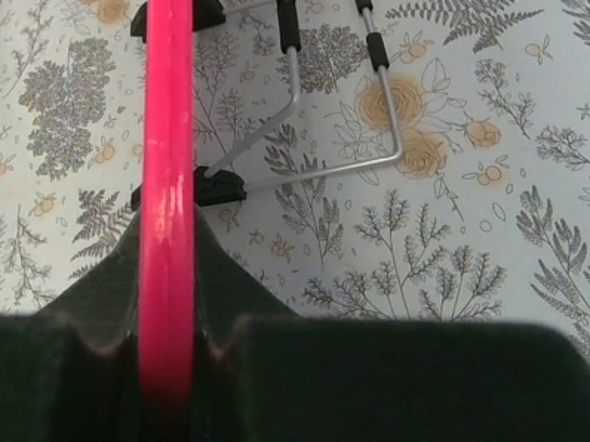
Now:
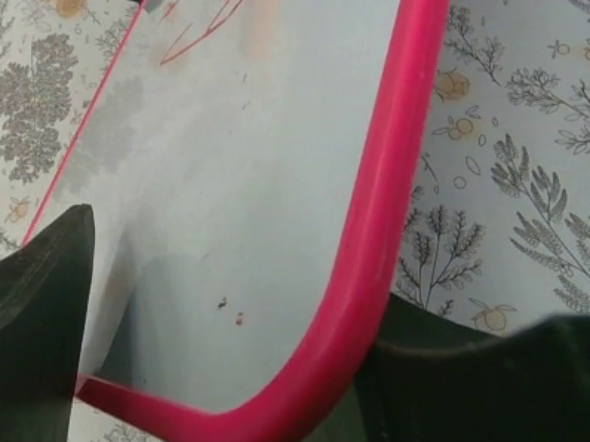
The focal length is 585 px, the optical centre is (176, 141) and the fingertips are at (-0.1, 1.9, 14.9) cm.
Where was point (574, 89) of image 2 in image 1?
out of view
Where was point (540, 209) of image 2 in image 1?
[560, 259]
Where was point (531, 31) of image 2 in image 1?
[562, 92]
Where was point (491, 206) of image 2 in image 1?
[514, 251]
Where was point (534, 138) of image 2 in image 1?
[559, 192]
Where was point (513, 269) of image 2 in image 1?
[531, 312]
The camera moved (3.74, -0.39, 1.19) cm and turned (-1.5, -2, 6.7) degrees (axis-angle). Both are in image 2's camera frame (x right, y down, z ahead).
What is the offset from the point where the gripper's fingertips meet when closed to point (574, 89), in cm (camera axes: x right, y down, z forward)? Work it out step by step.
Match in image 1: out of view, so can't triangulate
Depth by eye ≈ 29.4 cm
Right of the camera ≈ 20.3 cm
Down from the camera ≈ -2.6 cm
From the fingertips = (right, down, depth) - fingertips = (20.3, -2.6, 29.4) - (-0.1, 1.9, 14.9) = (20.4, -4.5, 14.5) cm
If I closed now, would that point be between the fingertips? no
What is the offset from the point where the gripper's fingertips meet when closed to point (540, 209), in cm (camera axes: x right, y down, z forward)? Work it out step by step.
Match in image 1: (560, 259)
Lens distortion: small
Without the rotation = (560, 259) rotated by (1.5, 2, -6.7) degrees = (599, 198)
Disparity in x = 599 - 540 = 59 px
Pixels from centre = 599 - 176 = 423 px
Depth = (focal length · move right - pixels from centre · move ahead) / disparity = (585 · 3.74 - 423 · 1.19) / 59 = (2187.9 - 503.37) / 59 = 1684.53 / 59 = 28.6 cm
Right of the camera ≈ 18.0 cm
Down from the camera ≈ 3.4 cm
From the fingertips = (right, down, depth) - fingertips = (18.0, 3.4, 28.6) - (-0.1, 1.9, 14.9) = (18.1, 1.5, 13.7) cm
If I closed now, would that point be between the fingertips? no
